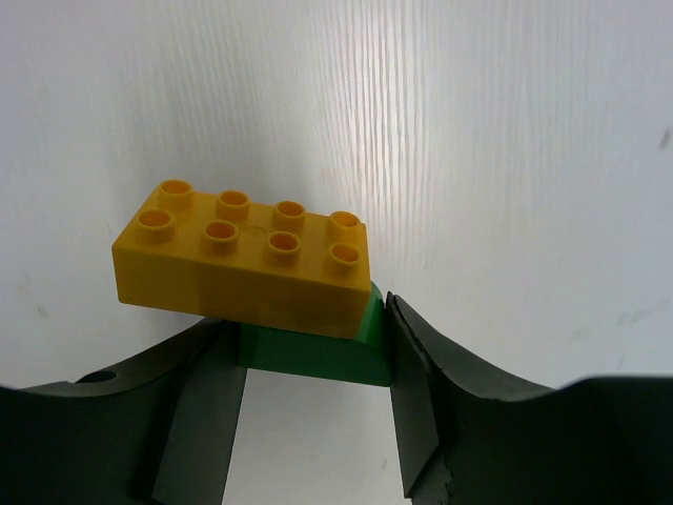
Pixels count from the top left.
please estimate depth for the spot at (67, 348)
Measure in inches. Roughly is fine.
Around 10 in.
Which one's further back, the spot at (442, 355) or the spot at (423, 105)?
The spot at (423, 105) is the more distant one.
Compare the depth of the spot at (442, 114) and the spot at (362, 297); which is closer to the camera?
Going with the spot at (362, 297).
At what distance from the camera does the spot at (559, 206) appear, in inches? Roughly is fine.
About 10 in from the camera.
